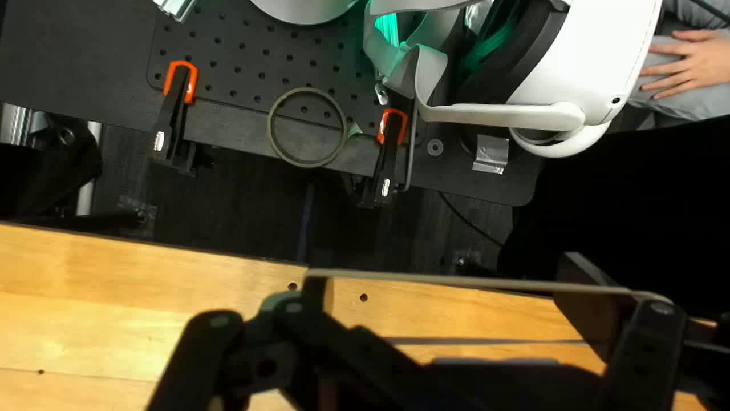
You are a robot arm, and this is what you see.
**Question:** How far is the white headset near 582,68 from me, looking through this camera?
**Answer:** Looks like 29 cm.

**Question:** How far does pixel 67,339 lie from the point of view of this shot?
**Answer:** It's 43 cm away.

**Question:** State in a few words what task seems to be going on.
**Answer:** Unclear; no obvious task underway

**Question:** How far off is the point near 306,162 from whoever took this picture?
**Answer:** Roughly 45 cm.

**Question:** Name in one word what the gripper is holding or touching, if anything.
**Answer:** Unclear

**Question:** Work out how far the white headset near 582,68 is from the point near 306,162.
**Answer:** About 27 cm, straight-line.

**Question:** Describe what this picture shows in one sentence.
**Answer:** A black gripper is above a light wooden surface, with a dark table beyond it holding a white headset, a ring-shaped object and two black and orange clamps, and a person's hand is at the upper right.

